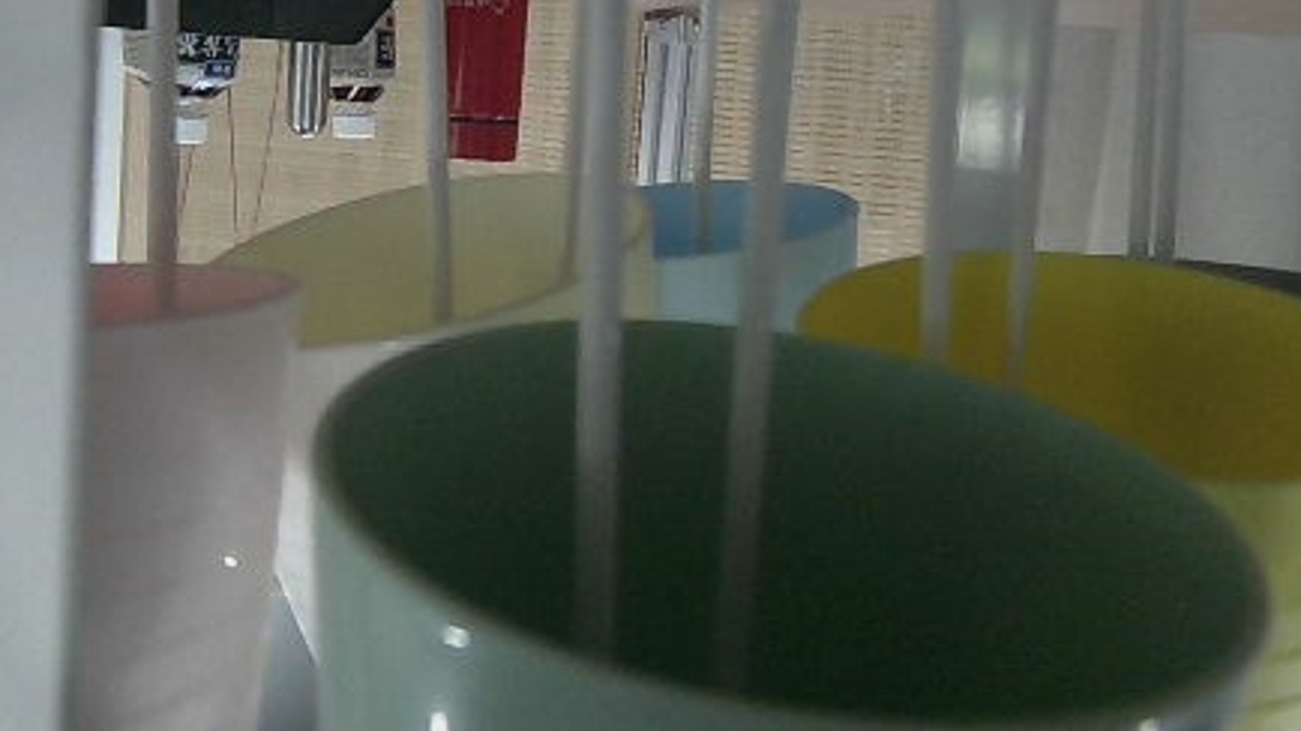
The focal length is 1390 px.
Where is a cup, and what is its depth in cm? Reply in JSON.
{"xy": [1008, 627], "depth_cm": 15.5}
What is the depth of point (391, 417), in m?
0.15
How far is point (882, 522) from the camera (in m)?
0.17
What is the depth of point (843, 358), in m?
0.17
